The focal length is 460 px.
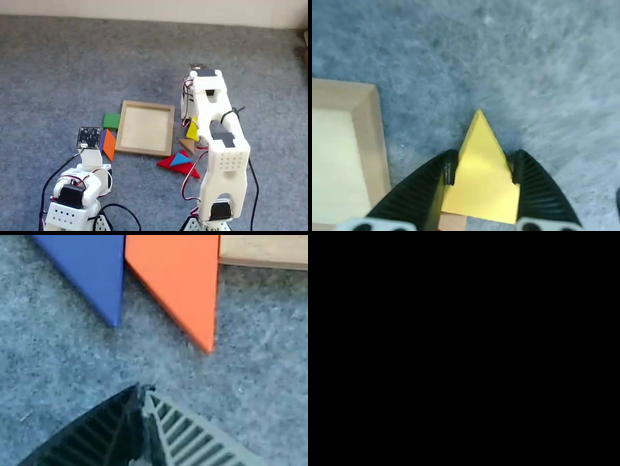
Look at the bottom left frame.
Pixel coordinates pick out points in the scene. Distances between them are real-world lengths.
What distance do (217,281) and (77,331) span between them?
0.042 metres

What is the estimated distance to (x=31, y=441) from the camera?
0.418 feet

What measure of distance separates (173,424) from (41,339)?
0.148 ft

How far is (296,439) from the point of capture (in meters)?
0.132

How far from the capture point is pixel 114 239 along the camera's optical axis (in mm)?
119

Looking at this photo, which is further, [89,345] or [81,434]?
[89,345]

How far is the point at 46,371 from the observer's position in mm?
128

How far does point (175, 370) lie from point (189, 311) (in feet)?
0.061

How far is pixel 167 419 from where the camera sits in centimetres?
10.8

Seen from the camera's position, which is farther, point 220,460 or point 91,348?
point 91,348

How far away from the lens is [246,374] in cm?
13.1

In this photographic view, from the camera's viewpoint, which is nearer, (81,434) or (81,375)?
(81,434)

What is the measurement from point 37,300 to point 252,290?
6.1 centimetres

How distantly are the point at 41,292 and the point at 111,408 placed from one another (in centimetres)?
3.8

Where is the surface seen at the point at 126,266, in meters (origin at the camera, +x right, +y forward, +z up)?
(-0.008, 0.128, 0.023)

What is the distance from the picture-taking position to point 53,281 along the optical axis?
128 mm

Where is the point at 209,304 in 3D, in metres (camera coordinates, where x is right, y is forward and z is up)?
(0.015, 0.121, 0.012)

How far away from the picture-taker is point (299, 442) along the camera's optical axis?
132 millimetres

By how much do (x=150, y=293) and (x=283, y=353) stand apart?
42 millimetres

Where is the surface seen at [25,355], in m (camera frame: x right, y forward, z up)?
(-0.035, 0.127, -0.001)

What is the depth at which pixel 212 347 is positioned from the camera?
122 mm
